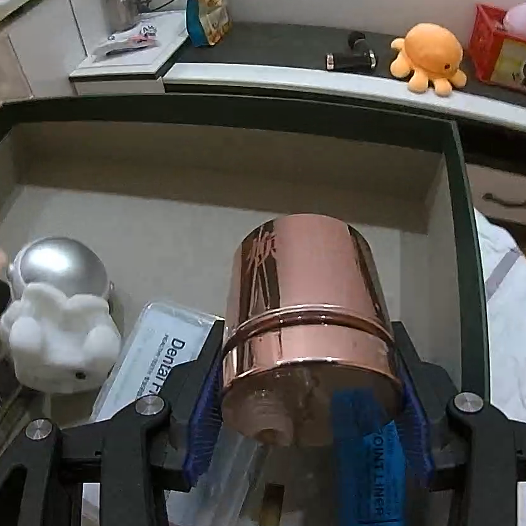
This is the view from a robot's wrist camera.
* **the copper-coloured roll width across:** 42mm
* **the copper-coloured roll depth from viewpoint:** 87mm
